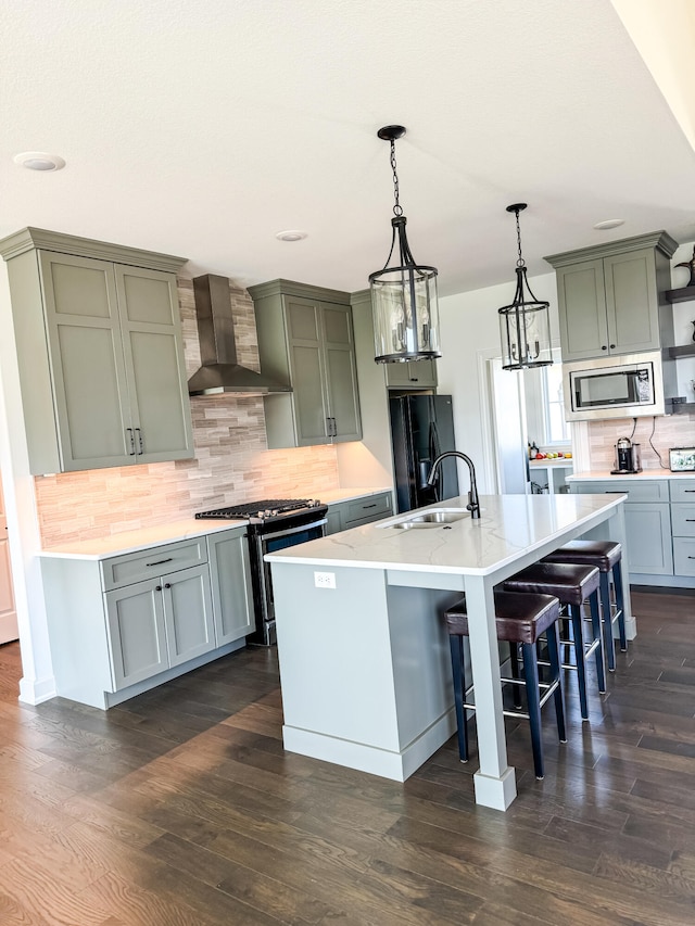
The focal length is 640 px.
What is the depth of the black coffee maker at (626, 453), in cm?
511.7
